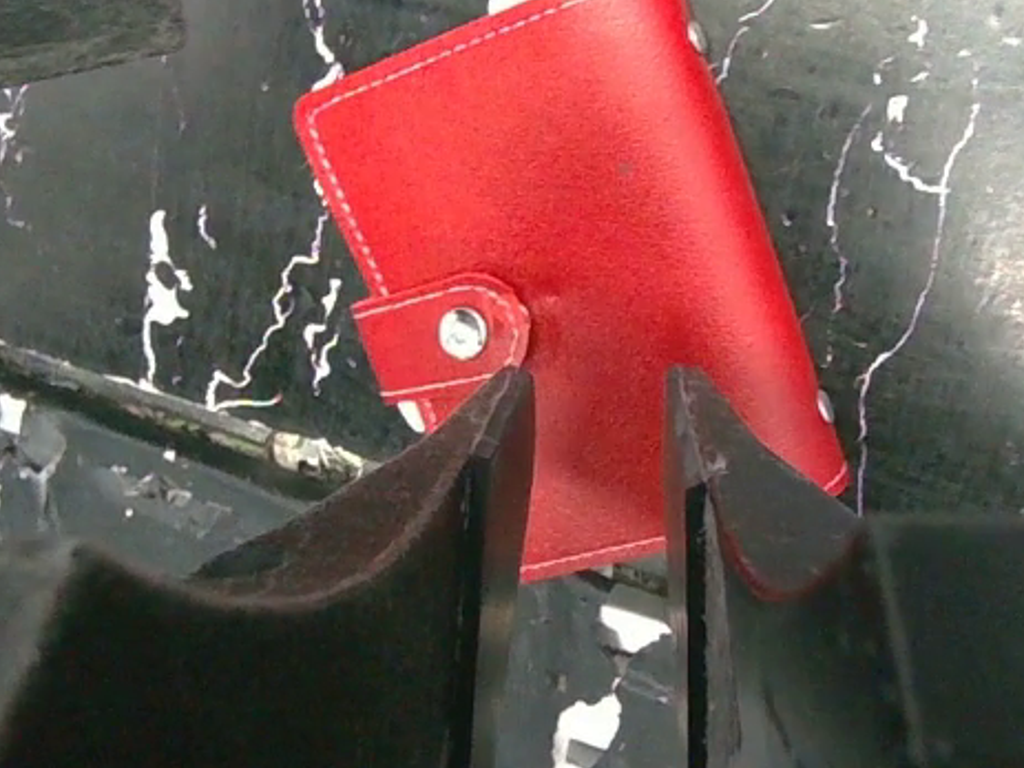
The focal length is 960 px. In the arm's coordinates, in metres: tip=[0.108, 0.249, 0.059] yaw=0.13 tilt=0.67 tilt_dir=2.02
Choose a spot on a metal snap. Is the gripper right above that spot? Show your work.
Metal snap: at (463, 326)
Going straight down, the gripper lands at: (635, 336)
Gap right in the picture ≈ -0.031 m
Gap up in the picture ≈ 0.002 m
Picture right, in the arm's axes = (cos(yaw), sin(yaw)) = (cos(0.13), sin(0.13)) = (0.992, 0.130)
Picture up, in the arm's axes = (-sin(yaw), cos(yaw)) = (-0.130, 0.992)
Move = gap right * picture right + gap up * picture up = -0.031 * (0.992, 0.130) + 0.002 * (-0.130, 0.992) = (-0.031, -0.002) m
Target = tip + move = (0.108, 0.249) + (-0.031, -0.002) = (0.077, 0.247) m
Length of the move = sqrt((-0.031)^2 + (-0.002)^2) = 0.031 m
Lined up (within 0.02 m)? 0.031 >= 0.02, so no
